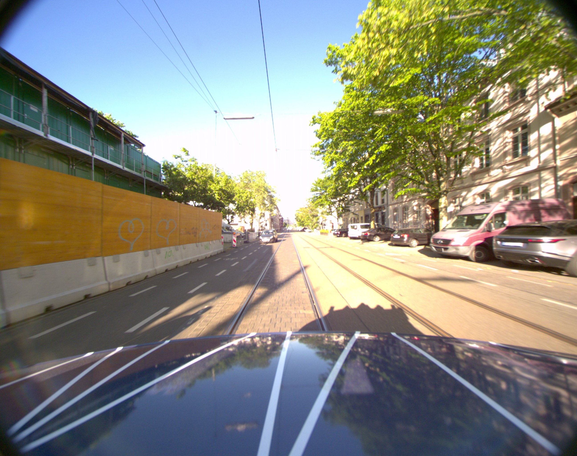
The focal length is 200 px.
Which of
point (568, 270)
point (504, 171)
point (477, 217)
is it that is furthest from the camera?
point (504, 171)

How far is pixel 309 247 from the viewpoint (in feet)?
54.4

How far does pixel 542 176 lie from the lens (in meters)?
11.1

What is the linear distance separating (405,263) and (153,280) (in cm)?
1026

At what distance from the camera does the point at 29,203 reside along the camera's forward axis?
4.04 m

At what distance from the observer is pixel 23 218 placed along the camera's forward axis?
3939 mm

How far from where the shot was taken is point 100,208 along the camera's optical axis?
5.56 meters

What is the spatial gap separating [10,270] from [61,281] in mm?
885

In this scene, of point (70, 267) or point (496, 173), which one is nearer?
point (70, 267)

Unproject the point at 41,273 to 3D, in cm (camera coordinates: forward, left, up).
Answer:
(425, 521, -91)

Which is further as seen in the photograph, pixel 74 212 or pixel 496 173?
pixel 496 173

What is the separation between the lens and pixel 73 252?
488cm

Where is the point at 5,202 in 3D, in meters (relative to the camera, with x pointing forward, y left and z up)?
(3.70, 5.18, 0.50)

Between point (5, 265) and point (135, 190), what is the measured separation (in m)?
16.1

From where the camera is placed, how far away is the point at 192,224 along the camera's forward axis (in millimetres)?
10851

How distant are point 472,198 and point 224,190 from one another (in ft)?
70.4

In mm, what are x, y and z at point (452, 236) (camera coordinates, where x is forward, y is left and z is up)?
(9088, -7295, -259)

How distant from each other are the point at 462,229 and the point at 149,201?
43.8ft

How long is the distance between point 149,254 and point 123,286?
66.3 inches

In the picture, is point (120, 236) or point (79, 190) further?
point (120, 236)

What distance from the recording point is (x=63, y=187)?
4639mm

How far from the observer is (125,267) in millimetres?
6407

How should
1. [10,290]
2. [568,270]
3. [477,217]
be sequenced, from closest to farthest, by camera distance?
[10,290], [568,270], [477,217]
